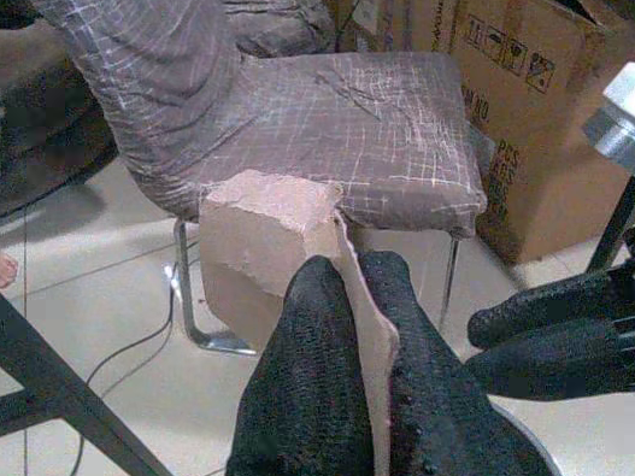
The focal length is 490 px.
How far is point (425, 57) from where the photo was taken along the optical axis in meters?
0.837

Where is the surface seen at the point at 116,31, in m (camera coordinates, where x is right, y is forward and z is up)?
(-0.237, 0.569, 0.242)

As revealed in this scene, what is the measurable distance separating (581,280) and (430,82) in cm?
64.9

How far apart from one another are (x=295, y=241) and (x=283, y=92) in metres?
0.737

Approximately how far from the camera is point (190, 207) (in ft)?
2.191

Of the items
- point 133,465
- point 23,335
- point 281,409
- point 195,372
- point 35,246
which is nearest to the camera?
point 281,409

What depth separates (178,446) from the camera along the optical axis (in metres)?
0.831

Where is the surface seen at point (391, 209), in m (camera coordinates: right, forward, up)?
(0.091, 0.625, 0.036)

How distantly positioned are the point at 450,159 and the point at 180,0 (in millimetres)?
453

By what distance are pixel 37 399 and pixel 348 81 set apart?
64.5 cm

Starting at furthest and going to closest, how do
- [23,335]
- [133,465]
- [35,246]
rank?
[35,246], [133,465], [23,335]

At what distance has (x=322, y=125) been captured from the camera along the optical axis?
0.735 meters

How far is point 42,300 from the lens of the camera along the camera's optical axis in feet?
3.422

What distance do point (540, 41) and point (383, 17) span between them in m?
0.520

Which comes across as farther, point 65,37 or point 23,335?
point 65,37

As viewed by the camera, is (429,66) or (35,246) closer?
(429,66)

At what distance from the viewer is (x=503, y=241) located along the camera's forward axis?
103.1cm

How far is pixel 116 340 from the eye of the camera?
97.2 centimetres

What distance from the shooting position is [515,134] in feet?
2.944

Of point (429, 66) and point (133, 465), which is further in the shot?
point (429, 66)

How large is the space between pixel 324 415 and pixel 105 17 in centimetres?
61.8

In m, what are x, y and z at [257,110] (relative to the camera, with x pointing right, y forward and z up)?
(-0.096, 0.776, 0.201)

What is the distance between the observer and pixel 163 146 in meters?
0.639
